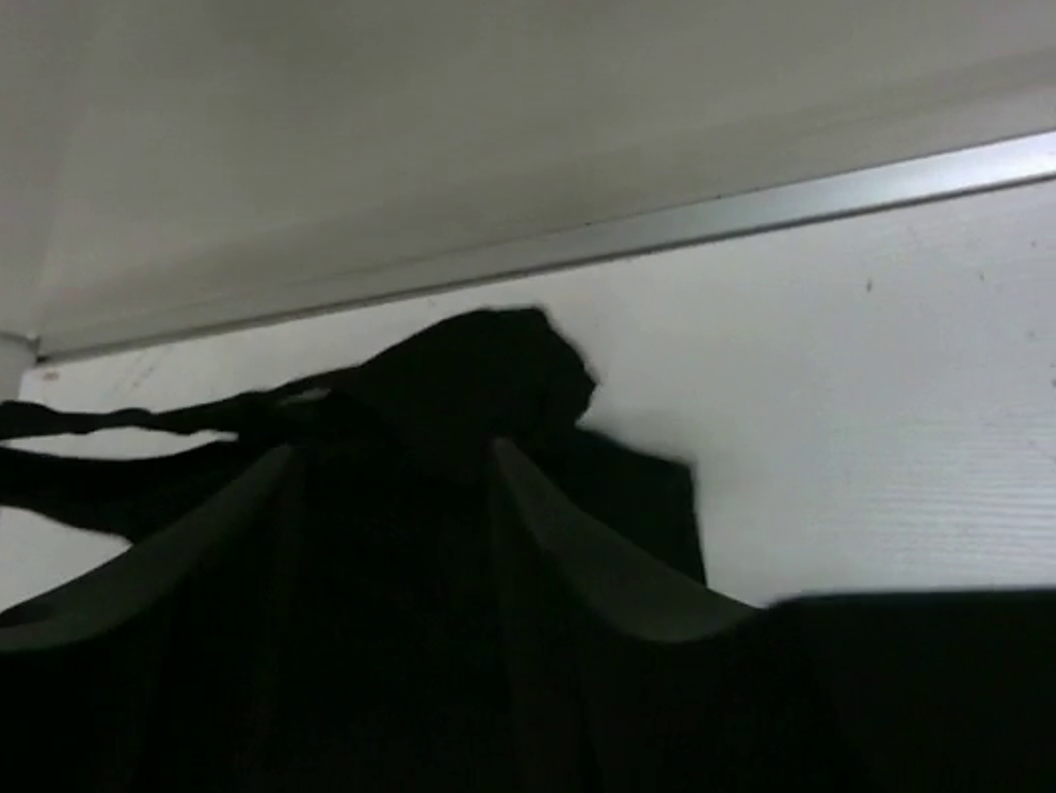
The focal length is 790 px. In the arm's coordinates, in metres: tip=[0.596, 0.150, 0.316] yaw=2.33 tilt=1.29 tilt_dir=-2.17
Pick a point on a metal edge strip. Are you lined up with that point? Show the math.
Metal edge strip: at (1014, 161)
Going straight down, the gripper lands at: (765, 566)
Error right in the picture ≈ 0.131 m
Error up in the picture ≈ 0.163 m
Picture right, in the arm's axes = (cos(yaw), sin(yaw)) = (cos(2.33), sin(2.33)) = (-0.688, 0.725)
Picture up, in the arm's axes = (-sin(yaw), cos(yaw)) = (-0.725, -0.688)
Move = error right × picture right + error up × picture up = 0.131 × (-0.688, 0.725) + 0.163 × (-0.725, -0.688) = (-0.208, -0.017) m
New position = tip + move = (0.596, 0.150) + (-0.208, -0.017) = (0.388, 0.133) m
Distance to move = √((-0.208)² + (-0.017)²) = 0.209 m
Lined up (within 0.02 m)? 0.209 ≥ 0.02, so no
